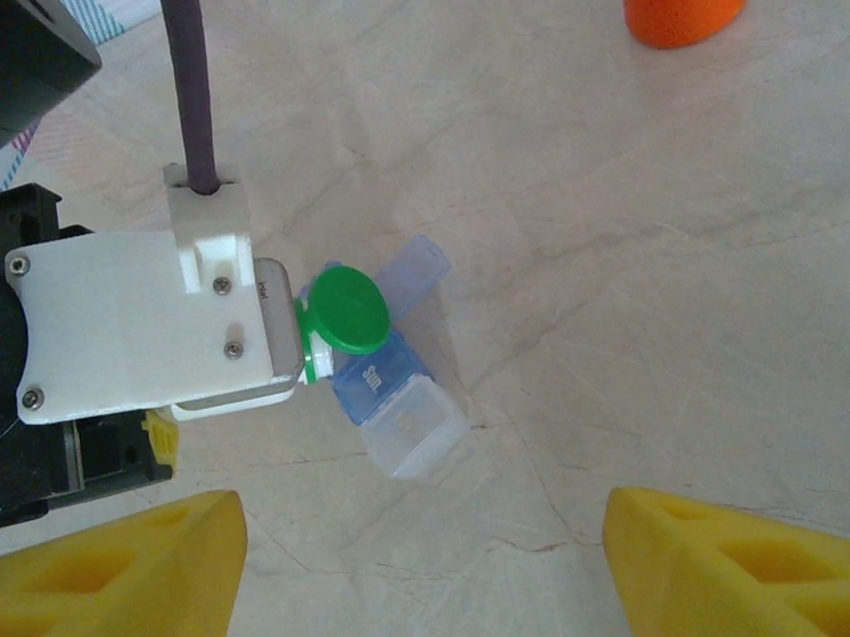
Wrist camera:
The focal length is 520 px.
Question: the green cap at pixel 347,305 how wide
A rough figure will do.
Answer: 4 cm

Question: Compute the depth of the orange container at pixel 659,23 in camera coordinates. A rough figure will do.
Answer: 24 cm

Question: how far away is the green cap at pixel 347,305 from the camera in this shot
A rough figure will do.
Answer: 20 cm

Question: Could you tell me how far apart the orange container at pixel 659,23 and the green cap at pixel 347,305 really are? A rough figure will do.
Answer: 19 cm

